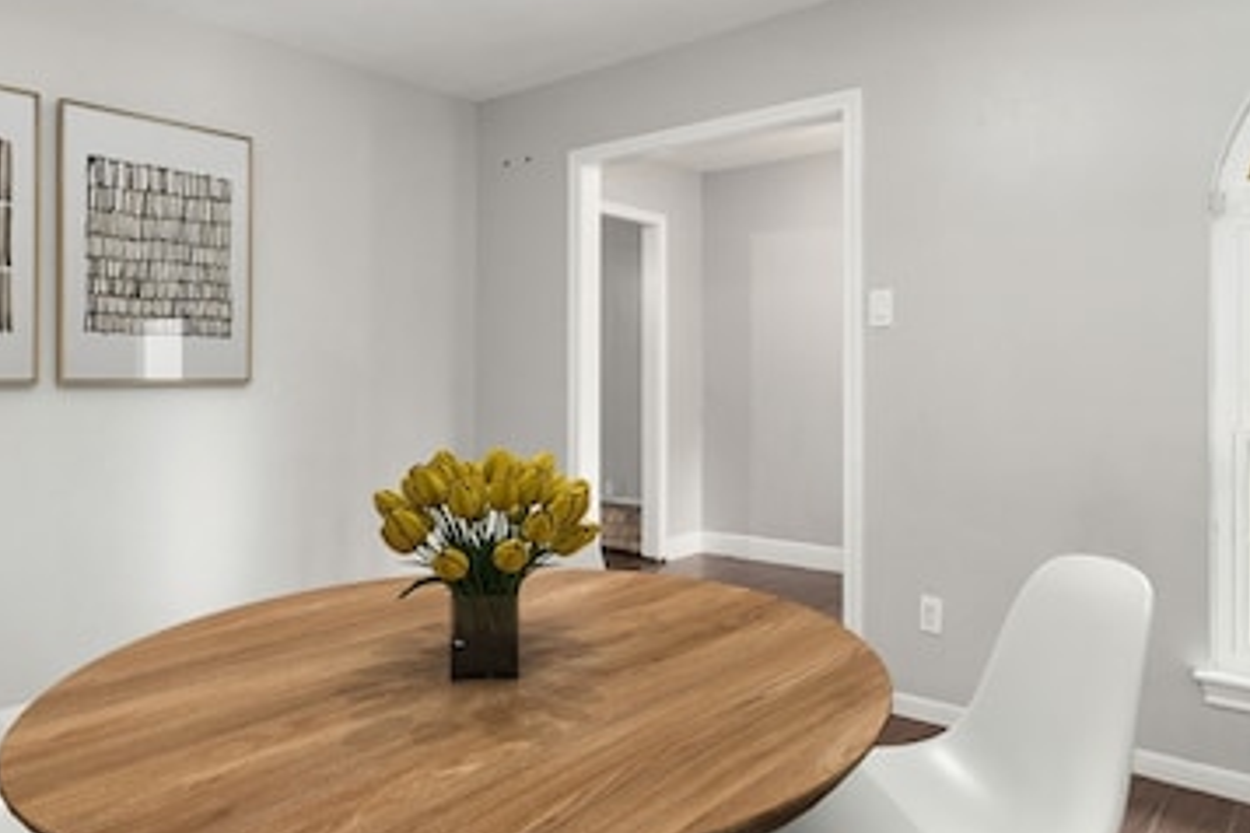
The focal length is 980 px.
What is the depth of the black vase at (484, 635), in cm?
143.2
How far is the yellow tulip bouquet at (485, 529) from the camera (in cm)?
144.2
